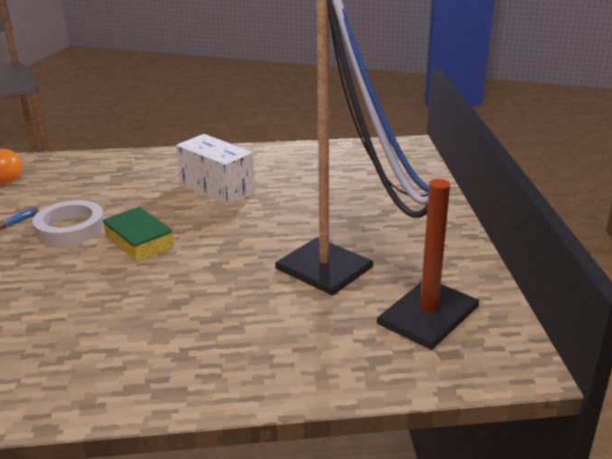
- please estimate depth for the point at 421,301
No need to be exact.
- roughly 0.9 m
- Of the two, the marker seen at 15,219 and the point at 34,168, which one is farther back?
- the point at 34,168
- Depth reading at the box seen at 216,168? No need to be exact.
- roughly 1.2 m
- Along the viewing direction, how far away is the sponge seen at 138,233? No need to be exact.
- roughly 1.1 m
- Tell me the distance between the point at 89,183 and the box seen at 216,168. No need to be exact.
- roughly 0.3 m
